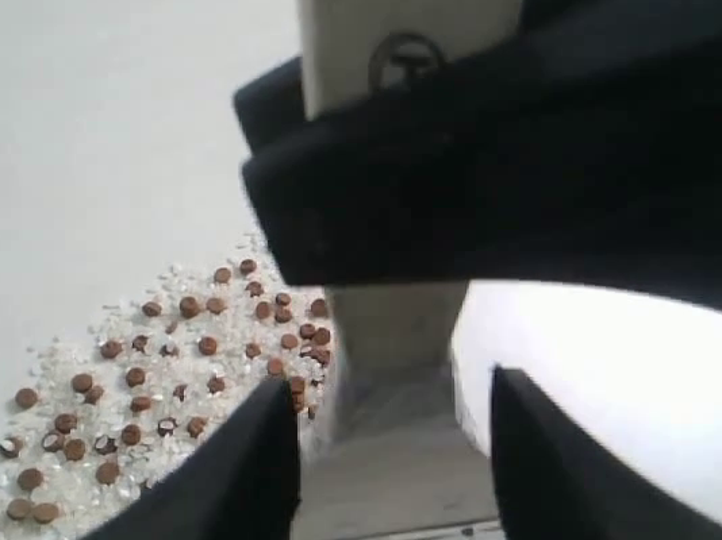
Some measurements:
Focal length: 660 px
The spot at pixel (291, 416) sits 4.3 inches from the camera.
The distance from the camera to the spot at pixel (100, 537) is 2.9 inches.
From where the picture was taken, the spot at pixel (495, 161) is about 2.7 inches away.
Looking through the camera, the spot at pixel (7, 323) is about 11.4 inches away.
